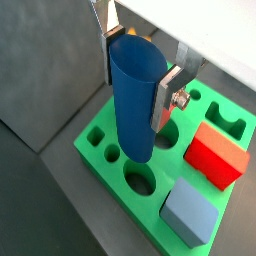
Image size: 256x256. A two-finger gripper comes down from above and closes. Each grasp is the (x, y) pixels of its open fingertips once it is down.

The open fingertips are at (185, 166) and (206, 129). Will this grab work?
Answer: Yes

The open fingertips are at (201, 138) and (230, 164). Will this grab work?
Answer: No

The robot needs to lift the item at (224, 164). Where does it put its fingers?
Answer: [[188, 135], [238, 184]]

